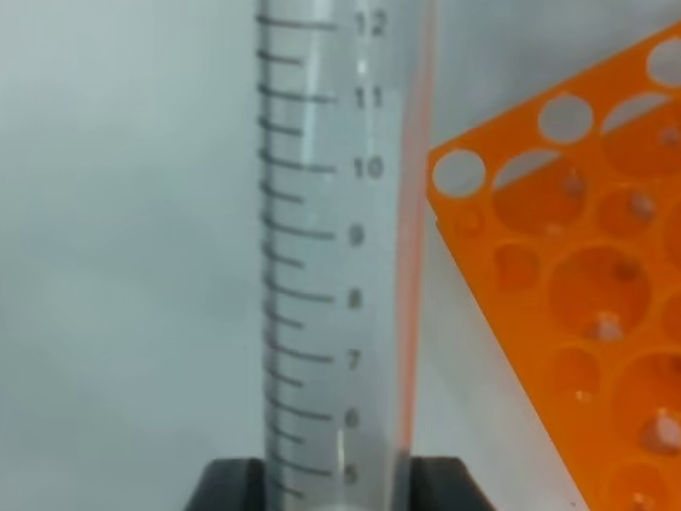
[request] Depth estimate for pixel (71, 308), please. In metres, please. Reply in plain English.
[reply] The estimated depth of pixel (71, 308) from the camera is 0.402 meters.
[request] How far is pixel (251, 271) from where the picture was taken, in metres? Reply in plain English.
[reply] Along the camera's viewing axis, pixel (251, 271) is 0.387 meters out.
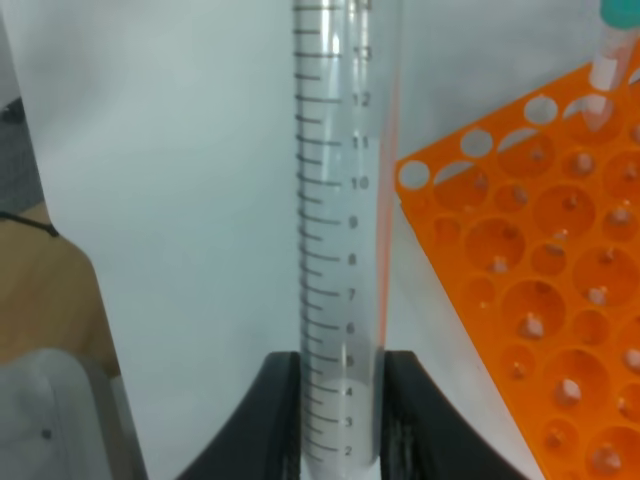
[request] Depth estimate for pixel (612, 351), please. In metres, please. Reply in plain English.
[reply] The estimated depth of pixel (612, 351) from the camera is 0.266 meters.
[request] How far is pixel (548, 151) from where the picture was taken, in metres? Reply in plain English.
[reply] Along the camera's viewing axis, pixel (548, 151) is 0.309 meters out.
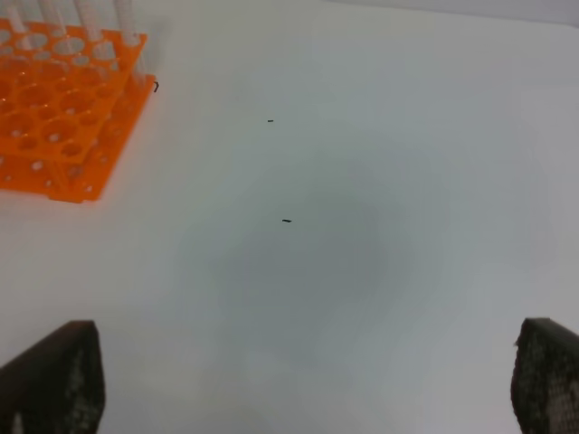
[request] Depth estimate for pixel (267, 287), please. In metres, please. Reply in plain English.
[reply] The estimated depth of pixel (267, 287) from the camera is 0.421 meters.
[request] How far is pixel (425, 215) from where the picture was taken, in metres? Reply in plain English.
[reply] Along the camera's viewing axis, pixel (425, 215) is 0.467 meters out.
